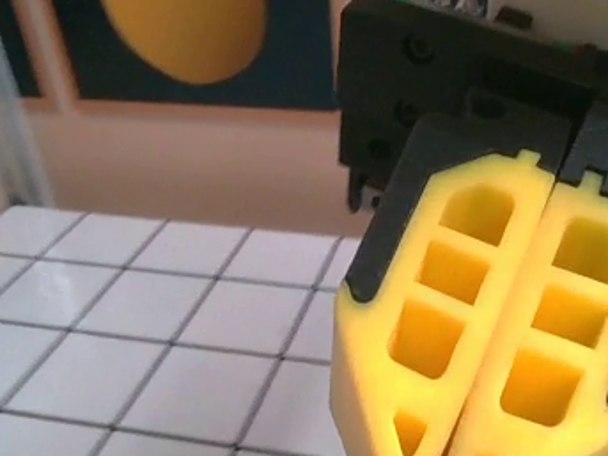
Input: If I'm looking through this camera, how far away is the spot at (x=116, y=210)?
Output: Roughly 35.7 inches.
Input: which is nearer, the spot at (x=378, y=339) or the spot at (x=280, y=149)
Output: The spot at (x=378, y=339) is closer.
Input: The spot at (x=607, y=286) — depth?
Output: 4.2 inches from the camera.
